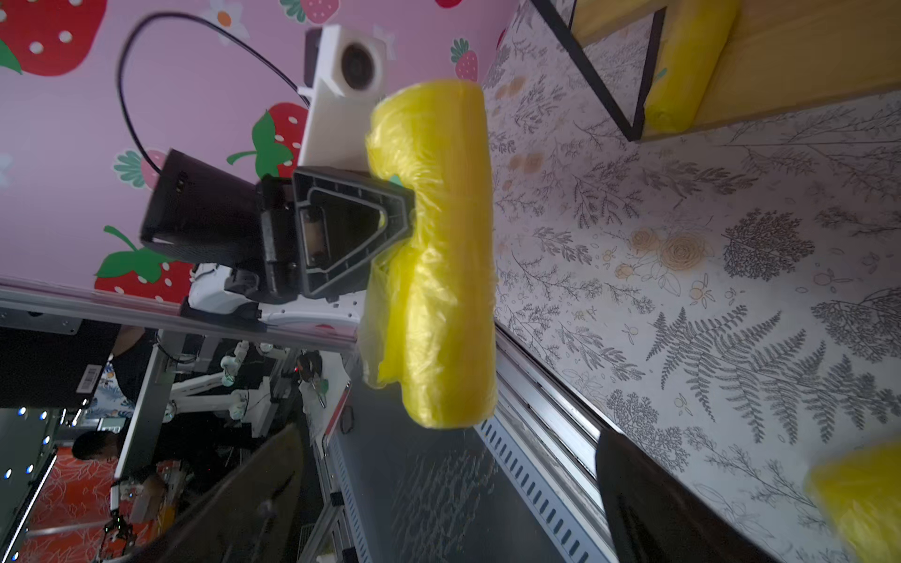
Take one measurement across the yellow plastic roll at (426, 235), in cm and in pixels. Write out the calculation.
True span ≈ 13.7 cm
Endpoints: (425, 83), (428, 426)
Span in the image = √((428 − 425)² + (426 − 83)²) = 343 px
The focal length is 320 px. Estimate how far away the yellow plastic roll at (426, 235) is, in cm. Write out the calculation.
Distance from the camera = focal length × true span ÷ span in the image = 320 × 13.7 ÷ 343 = 12.8 cm
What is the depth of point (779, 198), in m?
0.283
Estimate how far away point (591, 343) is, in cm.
37.8
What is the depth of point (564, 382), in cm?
39.0
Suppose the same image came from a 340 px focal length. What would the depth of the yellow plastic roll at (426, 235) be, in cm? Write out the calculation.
Distance from the camera = focal length × true span ÷ span in the image = 340 × 13.7 ÷ 343 = 13.6 cm
